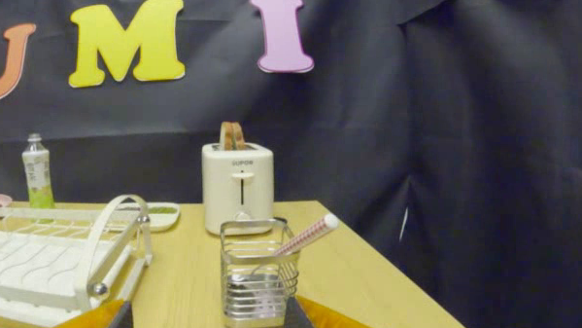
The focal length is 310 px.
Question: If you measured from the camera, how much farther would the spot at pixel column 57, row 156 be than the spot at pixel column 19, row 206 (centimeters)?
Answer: From the camera, the spot at pixel column 57, row 156 is more distant than the spot at pixel column 19, row 206 by 11.8 cm.

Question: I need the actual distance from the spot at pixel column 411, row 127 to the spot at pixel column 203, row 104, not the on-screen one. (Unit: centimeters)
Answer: As the crow flies, the spot at pixel column 411, row 127 to the spot at pixel column 203, row 104 is 64.0 cm.

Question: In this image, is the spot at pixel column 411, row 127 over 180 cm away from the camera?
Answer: No.

